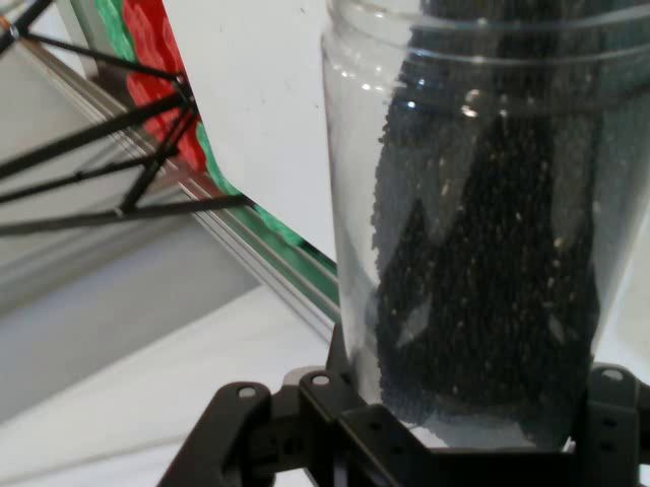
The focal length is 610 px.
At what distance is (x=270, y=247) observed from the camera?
85.3 centimetres

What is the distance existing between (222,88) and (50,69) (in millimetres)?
1202

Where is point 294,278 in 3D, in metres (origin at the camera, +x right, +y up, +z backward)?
(-0.041, -0.046, -0.788)

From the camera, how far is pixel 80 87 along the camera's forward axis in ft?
4.876

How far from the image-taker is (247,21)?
0.490m

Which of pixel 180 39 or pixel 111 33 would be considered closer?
pixel 180 39

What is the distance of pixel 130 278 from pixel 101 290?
0.046 m

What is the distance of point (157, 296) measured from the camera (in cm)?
92.5

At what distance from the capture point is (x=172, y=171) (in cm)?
108.9

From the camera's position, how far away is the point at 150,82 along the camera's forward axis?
3.416 feet

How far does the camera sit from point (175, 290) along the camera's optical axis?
3.051 feet

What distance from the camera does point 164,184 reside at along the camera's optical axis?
1.065 m

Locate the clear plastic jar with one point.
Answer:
(477,203)

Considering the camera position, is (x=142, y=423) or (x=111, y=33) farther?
(x=111, y=33)

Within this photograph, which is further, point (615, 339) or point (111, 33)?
point (111, 33)

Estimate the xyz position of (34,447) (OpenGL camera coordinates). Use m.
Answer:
(-0.343, -0.241, -0.729)

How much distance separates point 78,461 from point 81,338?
0.214 meters

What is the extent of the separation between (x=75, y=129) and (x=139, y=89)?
39.2 cm
